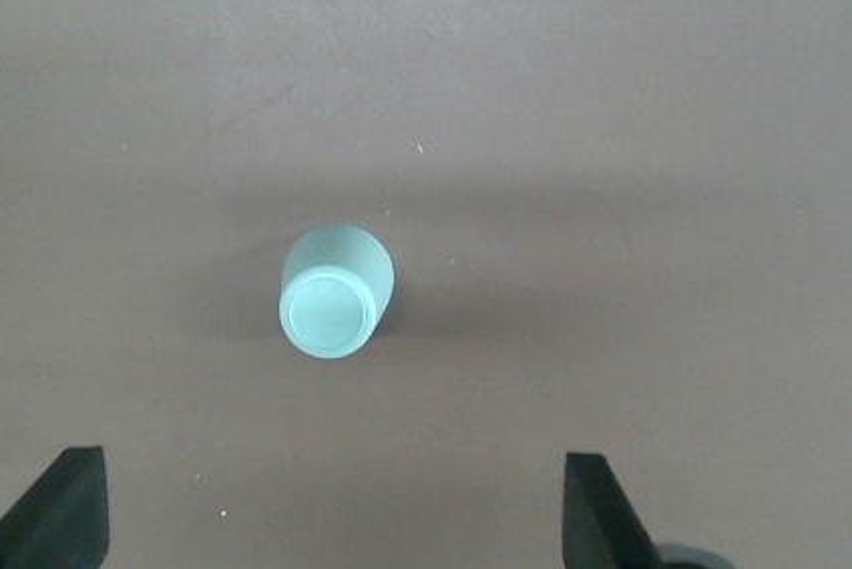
In this image, the blue cup at 338,274 sits on the gripper's left.
Looking down the gripper's axis, the fingertips are behind the blue cup at 338,274 by 11 in.
